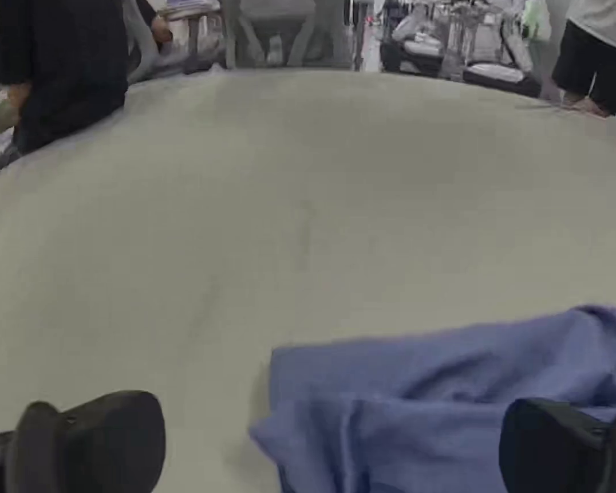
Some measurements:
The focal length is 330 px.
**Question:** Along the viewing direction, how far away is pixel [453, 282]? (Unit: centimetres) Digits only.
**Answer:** 25.5

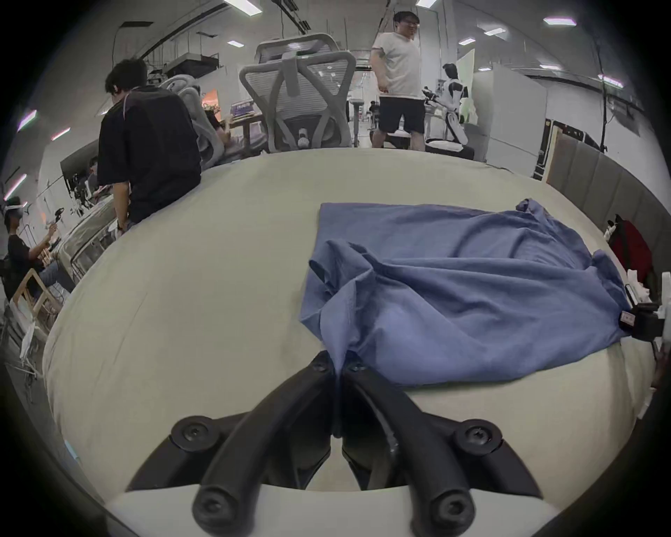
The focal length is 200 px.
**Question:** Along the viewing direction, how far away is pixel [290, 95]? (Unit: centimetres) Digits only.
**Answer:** 65.7

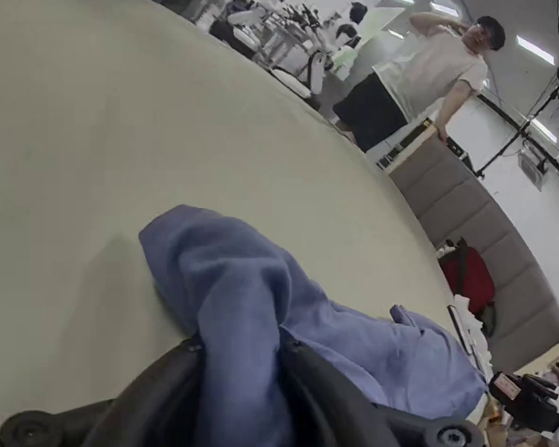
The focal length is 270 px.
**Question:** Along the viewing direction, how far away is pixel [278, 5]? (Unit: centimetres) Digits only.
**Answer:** 262.1

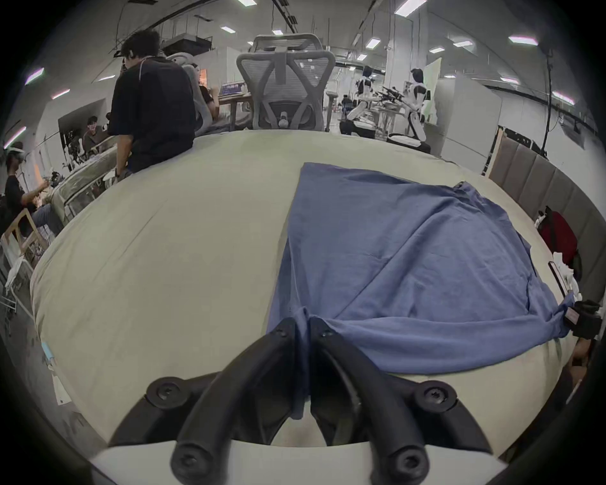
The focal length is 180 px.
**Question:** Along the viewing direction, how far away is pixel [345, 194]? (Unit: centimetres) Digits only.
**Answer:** 31.2

